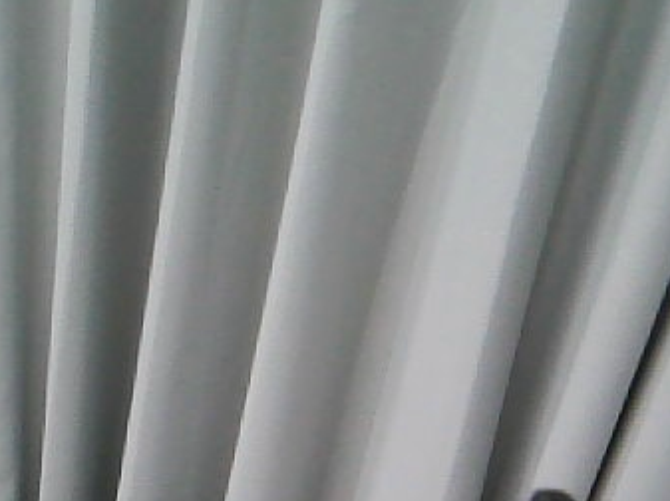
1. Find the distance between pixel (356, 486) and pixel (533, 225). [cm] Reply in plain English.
Pixel (356, 486) and pixel (533, 225) are 23.3 cm apart.
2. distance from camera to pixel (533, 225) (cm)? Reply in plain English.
In this image, the depth of pixel (533, 225) is roughly 60.0 cm.
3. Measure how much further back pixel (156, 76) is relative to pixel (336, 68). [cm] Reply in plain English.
Relative to pixel (336, 68), pixel (156, 76) is further back by 9.9 cm.
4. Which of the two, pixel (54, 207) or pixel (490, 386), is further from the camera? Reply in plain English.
Between pixel (54, 207) and pixel (490, 386), the object deeper in the scene is pixel (54, 207).
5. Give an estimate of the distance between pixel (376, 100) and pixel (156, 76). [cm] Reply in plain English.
Going straight from pixel (376, 100) to pixel (156, 76) covers 17.2 cm.
